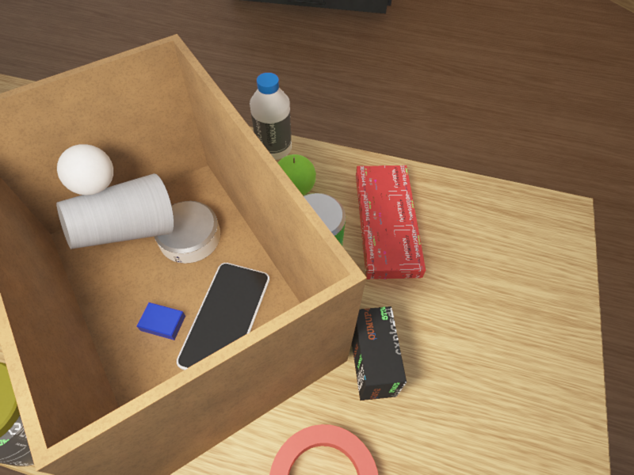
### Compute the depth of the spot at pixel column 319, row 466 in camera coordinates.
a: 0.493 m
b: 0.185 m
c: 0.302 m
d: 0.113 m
a: 0.493 m

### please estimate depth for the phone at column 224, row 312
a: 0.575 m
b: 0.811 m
a: 0.575 m

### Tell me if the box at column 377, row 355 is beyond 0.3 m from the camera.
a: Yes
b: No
a: Yes

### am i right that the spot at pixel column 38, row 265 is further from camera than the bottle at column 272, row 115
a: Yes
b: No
b: No

